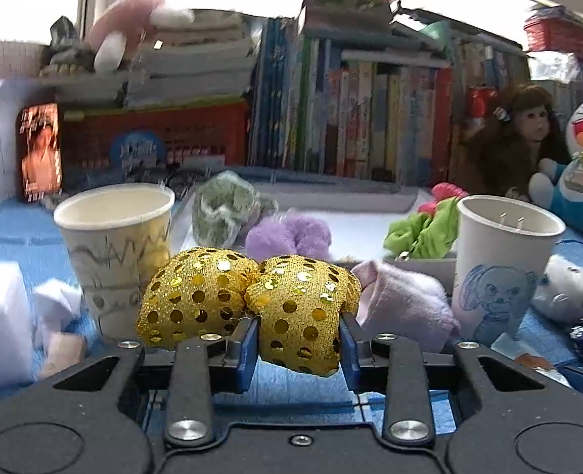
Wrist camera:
In camera coordinates, the point at [126, 229] has a depth of 181 mm.
The point at [414, 130] sits deeper in the scene than the point at [476, 399], by 584 mm.
From the lens, the point at [125, 369] is about 82 mm away.
Measured in 3D, the distance from the point at [126, 229] to the point at [487, 34] is 767 mm.
For the point at [138, 192] versus the point at [487, 34], the deeper object is the point at [487, 34].
